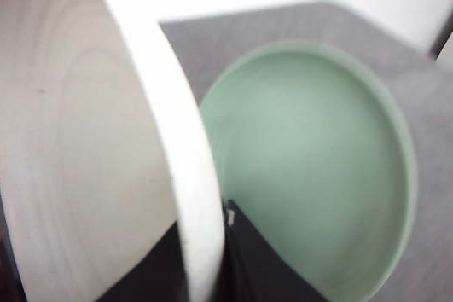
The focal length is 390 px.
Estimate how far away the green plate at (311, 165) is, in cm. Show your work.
Real size ~ 19.5 cm
Edges: (229, 66), (406, 246)
Apparent size = sqrt((406 - 229)**2 + (246 - 66)**2) = 252 px
Distance = focal length * real size / apparent size = 390 * 19.5 / 252 = 30.2 cm
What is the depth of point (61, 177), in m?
0.217
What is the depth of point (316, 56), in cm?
30.2
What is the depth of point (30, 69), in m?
0.207
